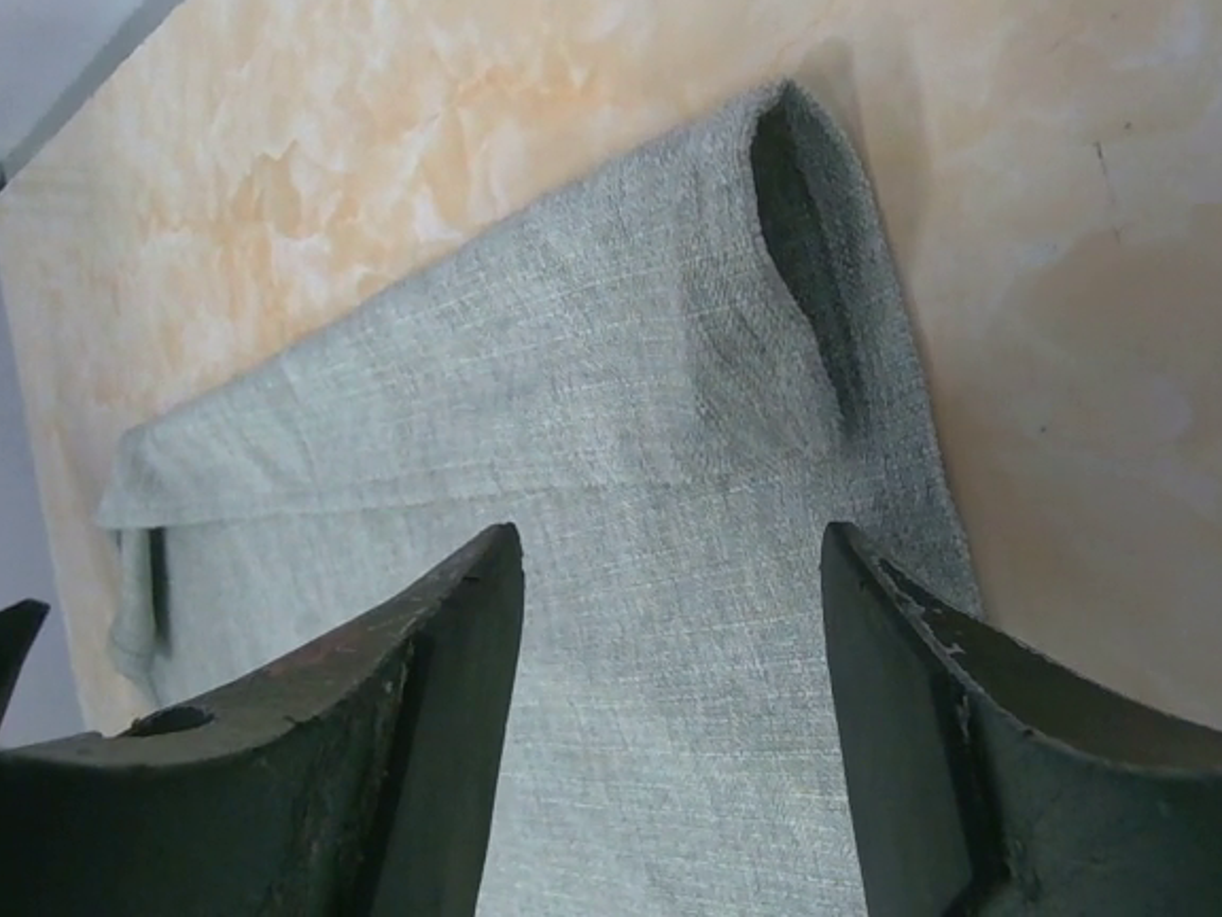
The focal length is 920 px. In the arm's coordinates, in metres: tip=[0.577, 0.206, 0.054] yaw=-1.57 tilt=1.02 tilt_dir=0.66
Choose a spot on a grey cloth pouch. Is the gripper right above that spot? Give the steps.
Grey cloth pouch: at (631, 385)
Spot straight below the gripper: (776, 513)
Offset right in the image ≈ -0.037 m
Offset up in the image ≈ 0.021 m
Image right, in the arm's axes = (cos(yaw), sin(yaw)) = (cos(-1.57), sin(-1.57)) = (0.001, -1.000)
Image up, in the arm's axes = (-sin(yaw), cos(yaw)) = (1.000, 0.001)
Move = offset right * image right + offset up * image up = -0.037 * (0.001, -1.000) + 0.021 * (1.000, 0.001) = (0.021, 0.037) m
New position = tip + move = (0.577, 0.206) + (0.021, 0.037) = (0.598, 0.243) m
Length of the move = sqrt(0.021^2 + 0.037^2) = 0.043 m
Lined up (within 0.02 m)? 0.043 >= 0.02, so no
